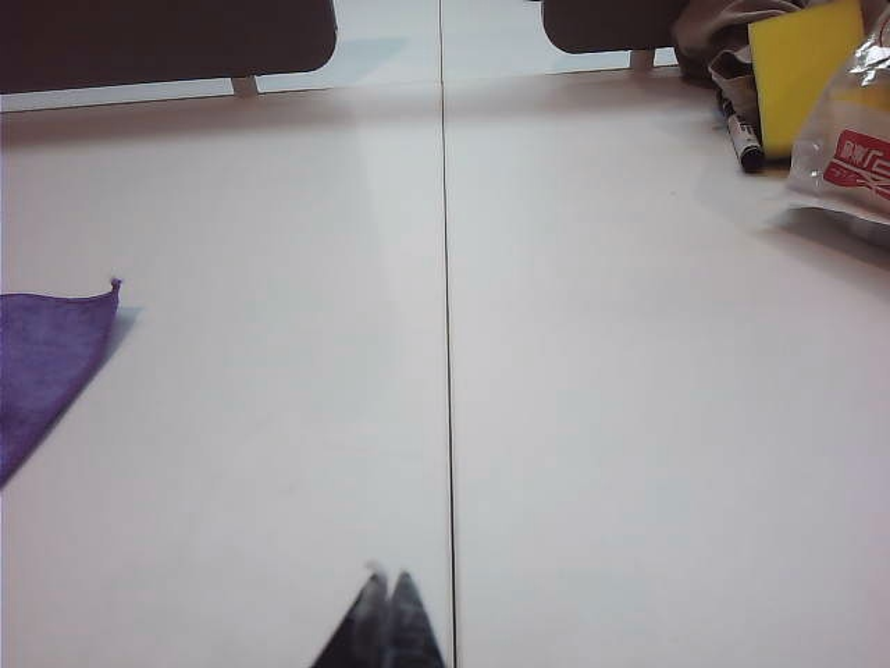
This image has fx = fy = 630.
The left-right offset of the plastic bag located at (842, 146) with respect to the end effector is 22 cm to the right.
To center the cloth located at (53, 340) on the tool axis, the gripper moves 21 cm to the left and 10 cm down.
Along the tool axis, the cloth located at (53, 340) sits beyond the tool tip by 22 cm.
